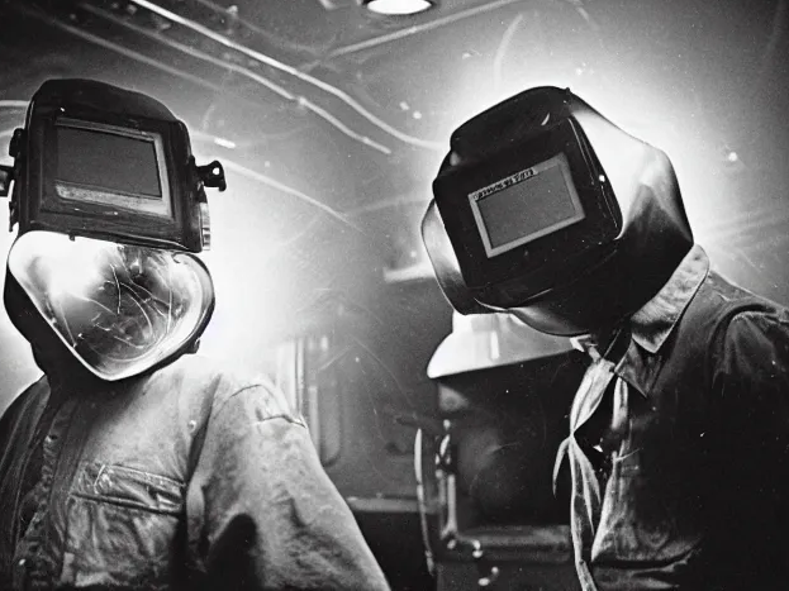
1. Depth estimate for the welding helmet near (108, 229), please.
5.9 ft.
2. Camera-to-scratched plastic shield near (114, 299) range?
Roughly 6.0 ft from the viewpoint.
3. Is the spot at pixel (101, 255) nearer the camera than the jacket collar near (651, 322), or is it the reverse?
Going with the jacket collar near (651, 322).
4. Give me the direct distance from the spot at pixel (704, 151) to the welding helmet near (108, 229).
Straight line: 2.2 ft.
5. If I'm looking through this camera, how far away is the spot at pixel (267, 432)?
Close to 5.6 ft.
